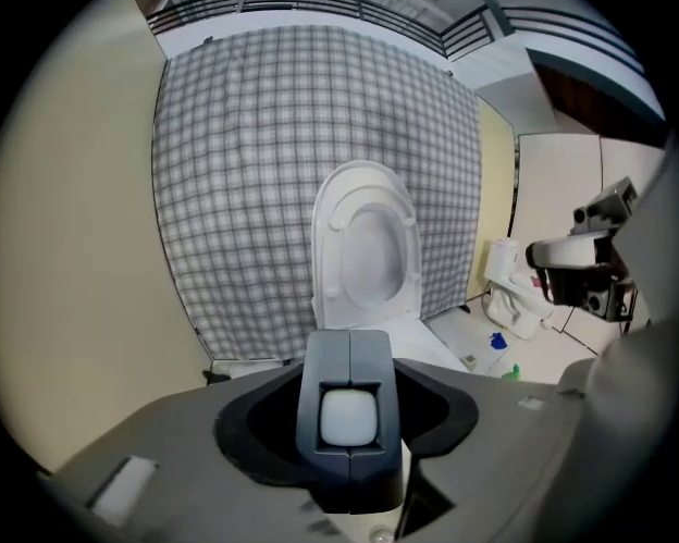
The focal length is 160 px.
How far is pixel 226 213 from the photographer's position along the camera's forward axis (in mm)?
557

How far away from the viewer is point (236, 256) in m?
0.621

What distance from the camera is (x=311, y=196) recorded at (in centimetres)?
60.2

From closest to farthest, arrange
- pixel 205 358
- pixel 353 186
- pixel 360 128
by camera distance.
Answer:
pixel 353 186, pixel 360 128, pixel 205 358

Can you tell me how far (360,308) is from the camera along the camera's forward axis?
1.617ft

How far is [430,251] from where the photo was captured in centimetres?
89.5

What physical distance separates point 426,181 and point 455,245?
19.64 inches

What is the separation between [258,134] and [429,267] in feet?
3.570

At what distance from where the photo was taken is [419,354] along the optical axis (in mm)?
475

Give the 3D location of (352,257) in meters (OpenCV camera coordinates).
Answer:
(0.039, -0.044, 0.508)

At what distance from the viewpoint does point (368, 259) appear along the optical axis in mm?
530

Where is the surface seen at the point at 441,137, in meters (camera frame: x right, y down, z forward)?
(0.552, -0.730, 0.660)

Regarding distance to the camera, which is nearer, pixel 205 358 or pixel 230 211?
pixel 230 211

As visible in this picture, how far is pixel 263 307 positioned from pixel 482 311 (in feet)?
5.479

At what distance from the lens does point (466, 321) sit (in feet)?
3.536

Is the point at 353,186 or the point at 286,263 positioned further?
the point at 286,263

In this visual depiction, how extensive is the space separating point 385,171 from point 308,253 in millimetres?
423

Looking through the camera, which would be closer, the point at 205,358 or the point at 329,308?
the point at 329,308

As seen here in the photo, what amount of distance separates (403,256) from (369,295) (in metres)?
0.175

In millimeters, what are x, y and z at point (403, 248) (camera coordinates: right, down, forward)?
(211, -76, 522)

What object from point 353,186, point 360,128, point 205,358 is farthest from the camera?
point 205,358

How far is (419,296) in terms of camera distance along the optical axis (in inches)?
21.89

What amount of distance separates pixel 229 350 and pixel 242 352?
83 mm
